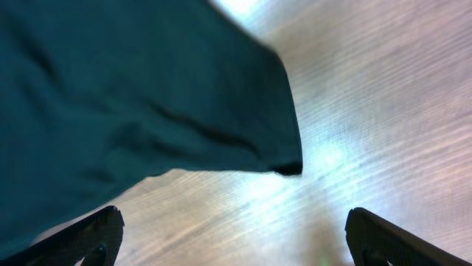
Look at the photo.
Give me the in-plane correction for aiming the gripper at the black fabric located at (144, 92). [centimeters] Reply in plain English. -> The offset is 9.4cm to the left and 0.5cm up.
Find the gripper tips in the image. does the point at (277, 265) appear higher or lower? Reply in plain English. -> In the image, the point at (277, 265) appears lower than the gripper tips.
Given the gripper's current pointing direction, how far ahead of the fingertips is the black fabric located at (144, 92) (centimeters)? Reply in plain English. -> 17.1cm ahead.
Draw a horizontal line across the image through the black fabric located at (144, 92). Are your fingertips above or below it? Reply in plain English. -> In the image, the fingertips are below the black fabric located at (144, 92).
